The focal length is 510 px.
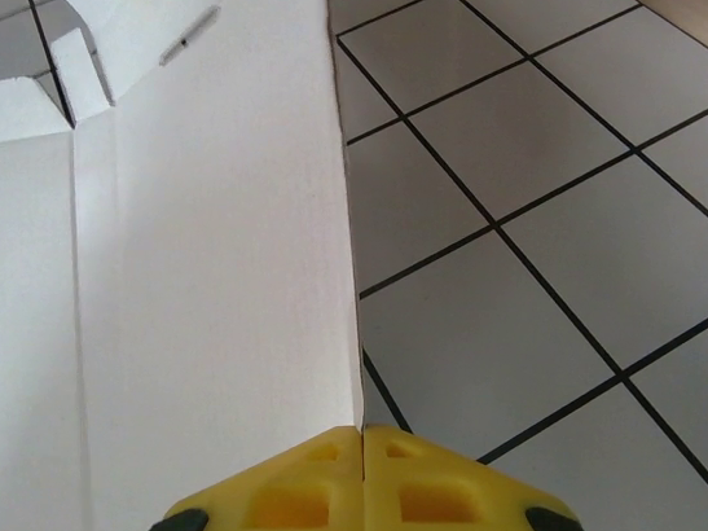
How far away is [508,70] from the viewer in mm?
345

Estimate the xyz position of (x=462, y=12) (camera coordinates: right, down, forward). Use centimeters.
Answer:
(8.1, -18.9, 38.0)

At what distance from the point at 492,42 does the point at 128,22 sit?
0.842 ft

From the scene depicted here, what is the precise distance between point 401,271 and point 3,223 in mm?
192

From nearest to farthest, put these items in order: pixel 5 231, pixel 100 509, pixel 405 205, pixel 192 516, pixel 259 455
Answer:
pixel 192 516
pixel 259 455
pixel 100 509
pixel 5 231
pixel 405 205

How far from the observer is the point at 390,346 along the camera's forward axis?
257mm

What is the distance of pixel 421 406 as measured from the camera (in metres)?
0.241

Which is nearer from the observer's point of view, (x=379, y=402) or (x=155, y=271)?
(x=155, y=271)

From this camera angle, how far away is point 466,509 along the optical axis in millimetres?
69

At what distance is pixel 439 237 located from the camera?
28.6 cm

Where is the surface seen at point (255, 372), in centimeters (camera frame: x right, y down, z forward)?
(-2.8, 3.1, 14.6)

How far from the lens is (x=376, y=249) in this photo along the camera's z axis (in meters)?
0.286

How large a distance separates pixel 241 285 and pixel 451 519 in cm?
9.8

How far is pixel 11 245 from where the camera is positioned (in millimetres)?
226

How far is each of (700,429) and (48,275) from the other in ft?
0.967

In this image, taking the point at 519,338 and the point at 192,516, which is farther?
the point at 519,338

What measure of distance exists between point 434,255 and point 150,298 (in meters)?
0.152

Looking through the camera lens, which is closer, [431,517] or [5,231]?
[431,517]

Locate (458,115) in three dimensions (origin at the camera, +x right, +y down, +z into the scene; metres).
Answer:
(0.068, -0.096, 0.329)

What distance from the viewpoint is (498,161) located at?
0.308 meters

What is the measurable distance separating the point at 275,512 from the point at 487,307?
20.8cm

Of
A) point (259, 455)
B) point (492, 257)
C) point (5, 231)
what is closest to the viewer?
point (259, 455)

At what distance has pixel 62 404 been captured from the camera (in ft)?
0.701
